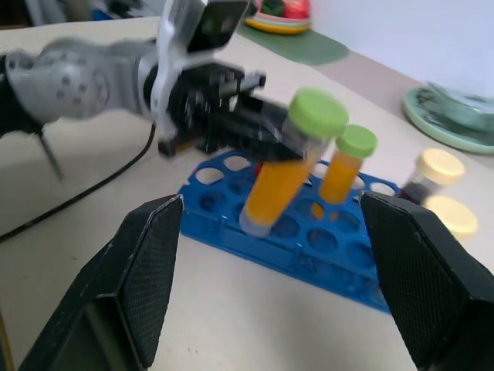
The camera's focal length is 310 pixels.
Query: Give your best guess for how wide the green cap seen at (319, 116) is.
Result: about 3.6 cm
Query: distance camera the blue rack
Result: about 26.1 cm
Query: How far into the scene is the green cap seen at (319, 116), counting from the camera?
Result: about 17.8 cm
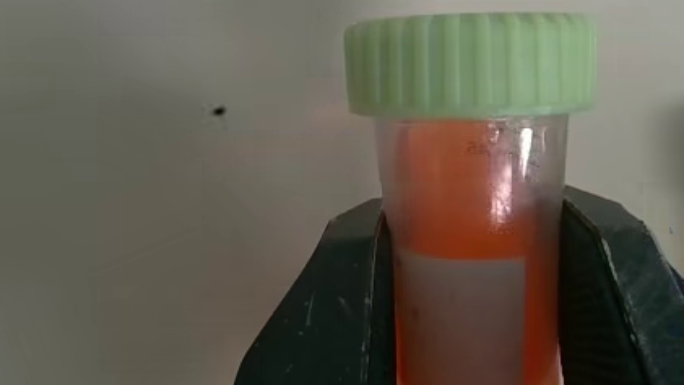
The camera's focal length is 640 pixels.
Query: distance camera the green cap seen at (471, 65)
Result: about 7.5 cm
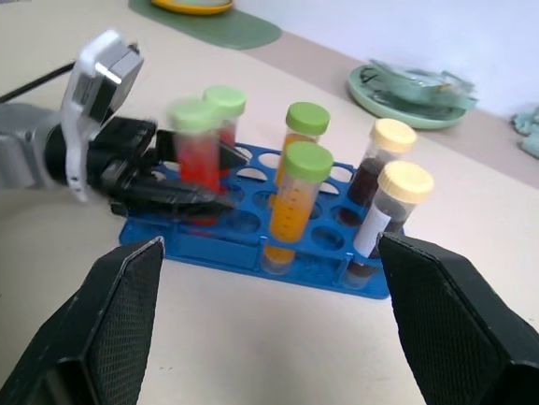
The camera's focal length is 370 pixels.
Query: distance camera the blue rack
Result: about 29.2 cm
